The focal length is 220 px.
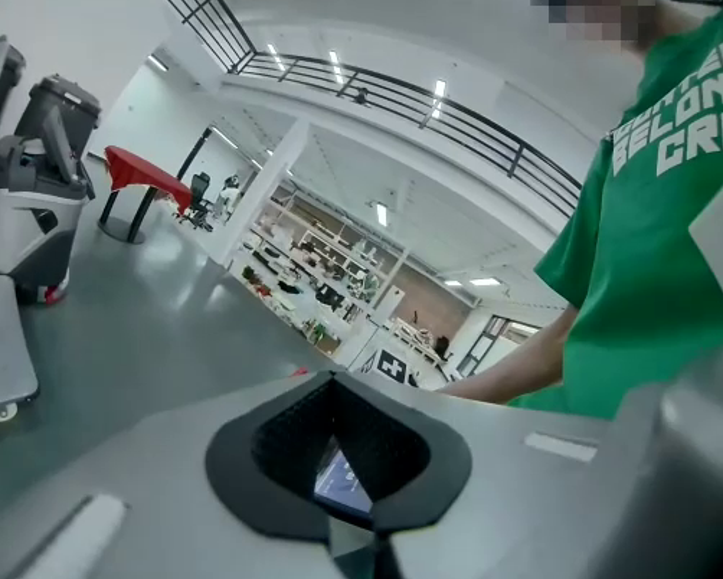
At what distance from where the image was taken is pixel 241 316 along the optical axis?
2.090m

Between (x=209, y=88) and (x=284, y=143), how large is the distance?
2.339 metres

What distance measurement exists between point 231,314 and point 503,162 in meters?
3.660

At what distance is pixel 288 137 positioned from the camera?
2431 mm

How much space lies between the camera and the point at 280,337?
7.508ft

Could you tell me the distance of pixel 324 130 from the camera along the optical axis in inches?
96.81

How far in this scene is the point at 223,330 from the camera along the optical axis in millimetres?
1643

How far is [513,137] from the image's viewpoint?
7.412 feet

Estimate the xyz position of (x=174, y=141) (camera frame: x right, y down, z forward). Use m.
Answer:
(-4.204, -3.384, 3.261)

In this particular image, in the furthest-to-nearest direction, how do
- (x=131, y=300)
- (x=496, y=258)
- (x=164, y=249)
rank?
(x=496, y=258) → (x=164, y=249) → (x=131, y=300)

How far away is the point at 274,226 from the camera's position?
9.108 ft

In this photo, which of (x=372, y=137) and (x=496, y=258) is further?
(x=496, y=258)

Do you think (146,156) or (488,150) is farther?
(146,156)

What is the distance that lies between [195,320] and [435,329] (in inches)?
252.01

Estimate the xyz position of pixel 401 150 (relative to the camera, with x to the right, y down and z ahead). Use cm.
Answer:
(49.7, -159.8, 225.3)

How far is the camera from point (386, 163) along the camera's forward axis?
8.354 ft

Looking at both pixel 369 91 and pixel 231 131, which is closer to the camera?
pixel 369 91

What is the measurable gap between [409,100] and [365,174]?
1.567m

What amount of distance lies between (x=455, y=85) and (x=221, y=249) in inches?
223.87

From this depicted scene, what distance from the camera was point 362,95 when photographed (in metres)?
2.545

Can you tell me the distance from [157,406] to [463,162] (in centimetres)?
317.2

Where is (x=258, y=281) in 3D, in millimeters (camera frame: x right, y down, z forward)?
(-1516, -104, 2997)

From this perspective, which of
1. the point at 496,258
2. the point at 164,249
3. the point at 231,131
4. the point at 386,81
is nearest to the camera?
the point at 164,249
